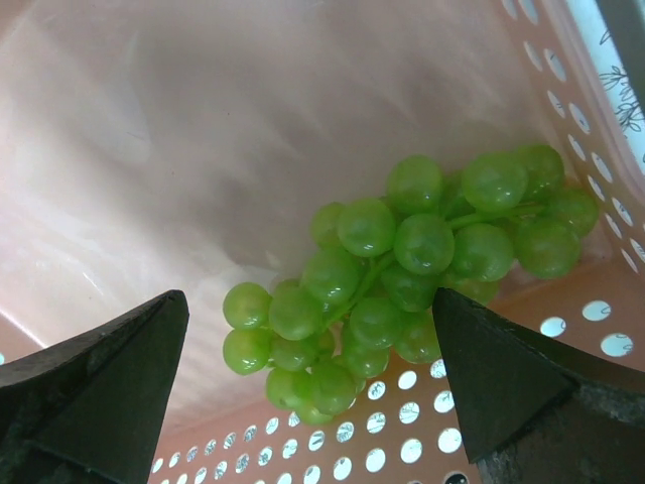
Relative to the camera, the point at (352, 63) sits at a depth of 14.1 centimeters.
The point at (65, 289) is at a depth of 21.5 centimeters.
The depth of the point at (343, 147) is 15.6 centimeters.
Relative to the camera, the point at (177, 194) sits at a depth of 17.6 centimeters.
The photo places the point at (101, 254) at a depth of 19.9 centimeters.
